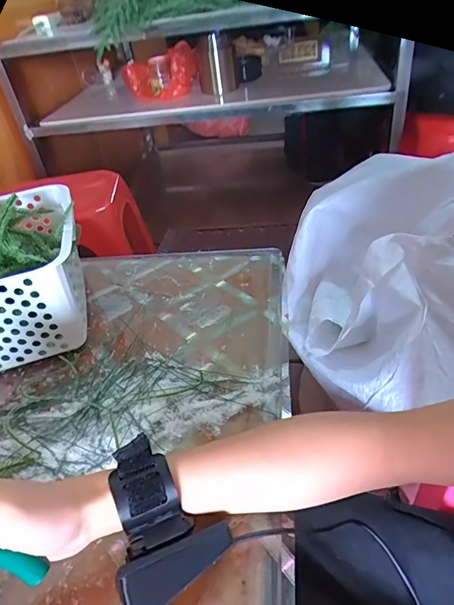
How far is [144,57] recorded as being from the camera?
123.9 cm

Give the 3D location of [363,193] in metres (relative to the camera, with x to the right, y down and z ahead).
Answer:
(0.214, -0.171, 0.665)

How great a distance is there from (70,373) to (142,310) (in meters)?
0.110

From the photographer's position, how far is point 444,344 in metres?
0.558

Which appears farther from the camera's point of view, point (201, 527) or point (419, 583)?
point (419, 583)

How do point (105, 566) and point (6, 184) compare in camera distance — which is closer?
point (105, 566)

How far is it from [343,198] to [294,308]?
19.4cm

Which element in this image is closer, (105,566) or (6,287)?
(105,566)

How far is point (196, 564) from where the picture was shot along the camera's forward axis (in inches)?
10.03

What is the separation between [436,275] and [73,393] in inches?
18.91

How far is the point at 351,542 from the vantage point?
37.3 cm

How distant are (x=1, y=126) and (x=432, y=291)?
1163 mm

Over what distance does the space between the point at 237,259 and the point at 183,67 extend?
93.3 centimetres

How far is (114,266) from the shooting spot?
593mm

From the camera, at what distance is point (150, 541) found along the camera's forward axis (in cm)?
25.4

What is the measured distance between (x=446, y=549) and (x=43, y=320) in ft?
1.369

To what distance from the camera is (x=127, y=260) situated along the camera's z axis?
23.67 inches

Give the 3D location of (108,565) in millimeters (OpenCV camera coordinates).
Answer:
(-81, 179, 288)

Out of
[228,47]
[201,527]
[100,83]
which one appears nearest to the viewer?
[201,527]

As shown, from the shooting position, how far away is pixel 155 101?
1.293 metres

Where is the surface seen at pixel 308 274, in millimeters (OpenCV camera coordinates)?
(131, -46, 686)

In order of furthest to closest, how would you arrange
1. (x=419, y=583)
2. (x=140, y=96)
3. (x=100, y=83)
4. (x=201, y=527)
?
(x=100, y=83) > (x=140, y=96) > (x=419, y=583) > (x=201, y=527)

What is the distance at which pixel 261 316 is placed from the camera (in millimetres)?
478
